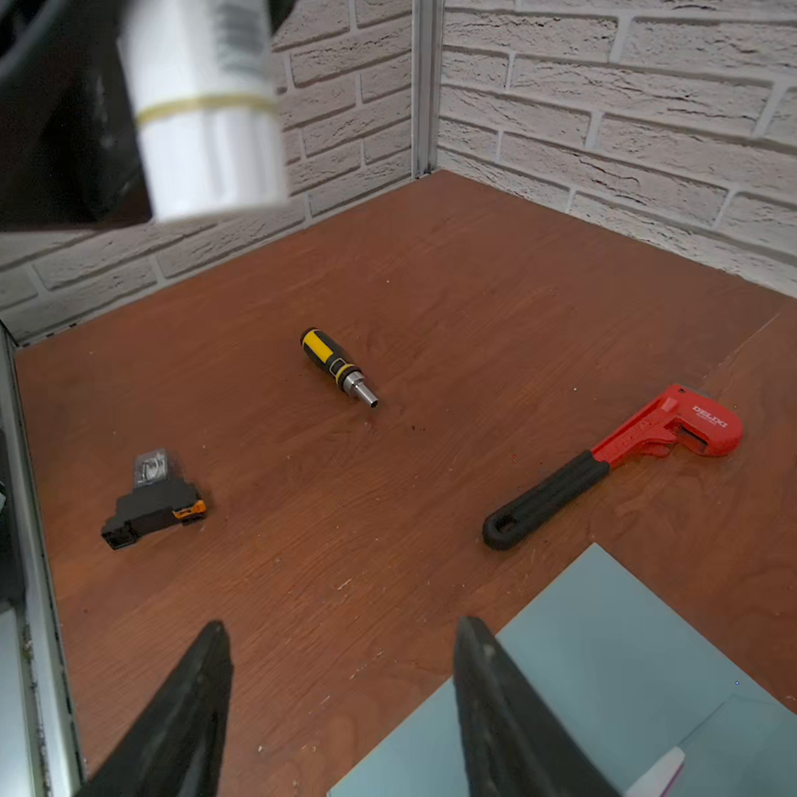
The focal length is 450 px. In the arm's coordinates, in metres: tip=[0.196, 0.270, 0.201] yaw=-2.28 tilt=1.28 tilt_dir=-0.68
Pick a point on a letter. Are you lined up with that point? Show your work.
Letter: pixel (607, 651)
Going straight down, the gripper lands at: (377, 788)
Offset right in the picture ≈ 0.139 m
Offset up in the picture ≈ 0.055 m
Picture right, in the arm's axes = (cos(yaw), sin(yaw)) = (cos(-2.28), sin(-2.28)) = (-0.651, -0.759)
Picture up, in the arm's axes = (-sin(yaw), cos(yaw)) = (0.759, -0.651)
Move = offset right * picture right + offset up * picture up = 0.139 * (-0.651, -0.759) + 0.055 * (0.759, -0.651) = (-0.049, -0.141) m
Goal = tip + move = (0.196, 0.270) + (-0.049, -0.141) = (0.147, 0.129) m
Length of the move = sqrt((-0.049)^2 + (-0.141)^2) = 0.149 m
Lined up (within 0.02 m)? 0.149 >= 0.02, so no
